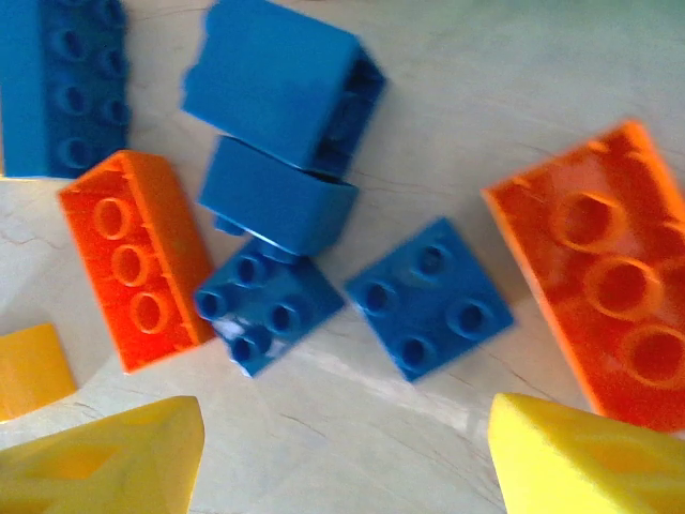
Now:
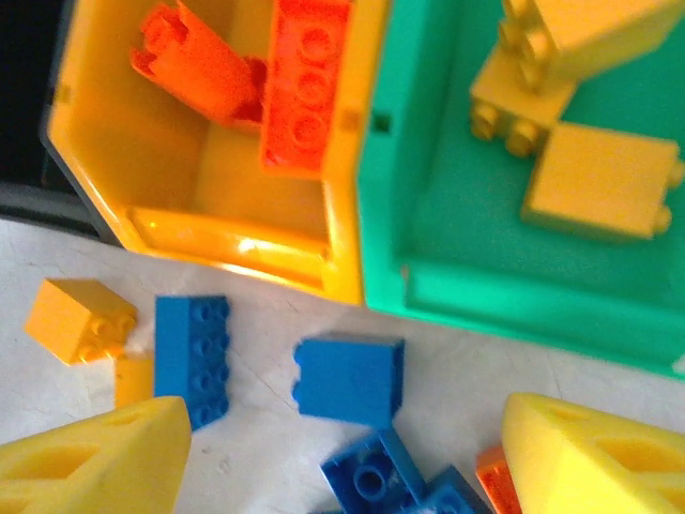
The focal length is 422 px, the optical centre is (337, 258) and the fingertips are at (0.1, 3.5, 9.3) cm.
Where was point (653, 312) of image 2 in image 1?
out of view
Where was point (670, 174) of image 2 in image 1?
out of view
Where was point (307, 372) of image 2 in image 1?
[213, 45]
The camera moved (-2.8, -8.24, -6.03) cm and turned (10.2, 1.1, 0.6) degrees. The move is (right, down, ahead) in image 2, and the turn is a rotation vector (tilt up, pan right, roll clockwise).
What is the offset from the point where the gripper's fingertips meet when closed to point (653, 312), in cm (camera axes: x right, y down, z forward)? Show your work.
Same point in image 1: out of view, so can't triangulate
Depth by eye ~ 12.5 cm
Right of the camera = (x - centre x) * depth / focal length = (653 - 337) * 12.5 / 422 = 9.4 cm
Down from the camera = (y - centre y) * depth / focal length = (312 - 258) * 12.5 / 422 = 1.6 cm
From the fingertips = (right, down, depth) - fingertips = (9.4, 1.6, 12.5) - (0.1, 3.5, 9.3) = (9.3, -1.9, 3.2) cm
Between the fingers? no
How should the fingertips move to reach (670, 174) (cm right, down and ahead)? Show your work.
Same point in image 1: out of view, so can't triangulate
Depth by eye ~ 13.6 cm
Right of the camera ~ 10.9 cm
Down from the camera ~ -2.8 cm
From the fingertips = (right, down, depth) - fingertips = (10.9, -2.8, 13.6) - (0.1, 3.5, 9.3) = (10.8, -6.3, 4.3) cm
Between the fingers? no
